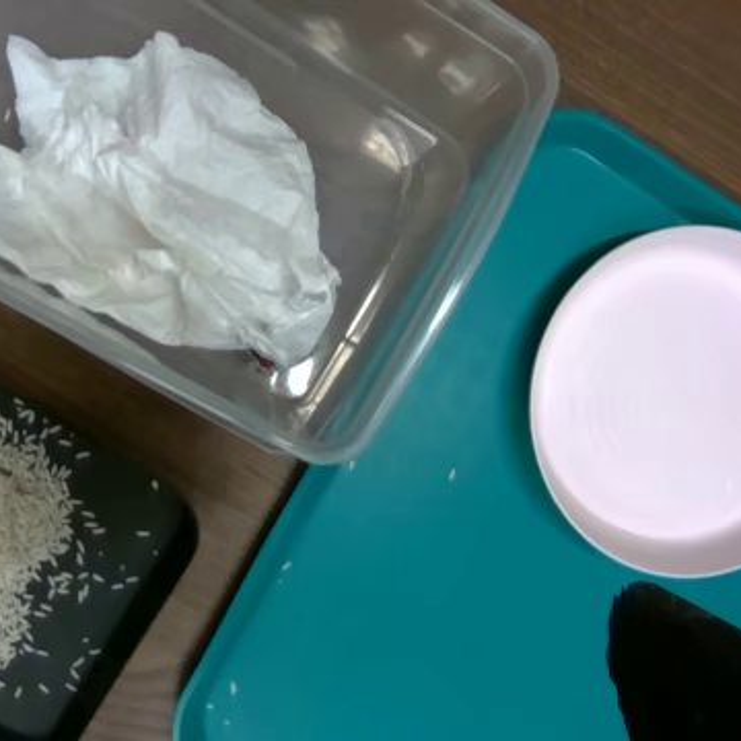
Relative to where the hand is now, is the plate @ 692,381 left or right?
right
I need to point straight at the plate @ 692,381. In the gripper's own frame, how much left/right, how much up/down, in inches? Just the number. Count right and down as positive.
[8.8, 3.8]
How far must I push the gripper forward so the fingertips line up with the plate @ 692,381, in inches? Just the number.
10.4
